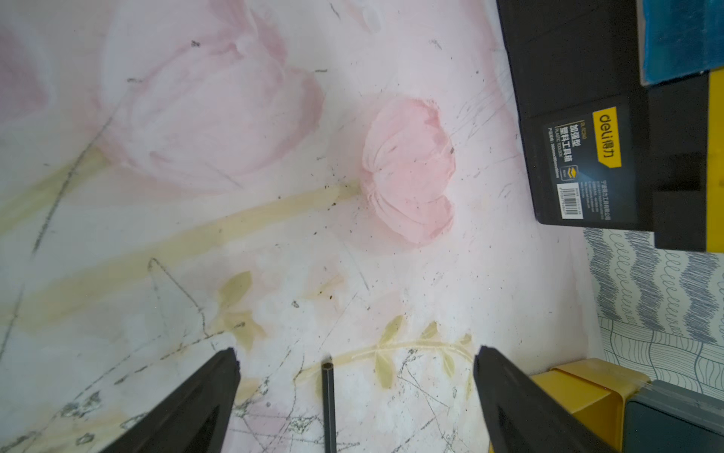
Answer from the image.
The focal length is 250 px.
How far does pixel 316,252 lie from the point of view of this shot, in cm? 15.3 cm.
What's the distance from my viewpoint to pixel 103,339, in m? 0.100 m.
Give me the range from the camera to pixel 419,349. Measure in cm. 20.7 cm.
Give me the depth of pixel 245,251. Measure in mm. 130 mm.
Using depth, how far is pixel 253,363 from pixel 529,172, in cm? 34.3 cm.
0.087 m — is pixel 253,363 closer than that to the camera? No.
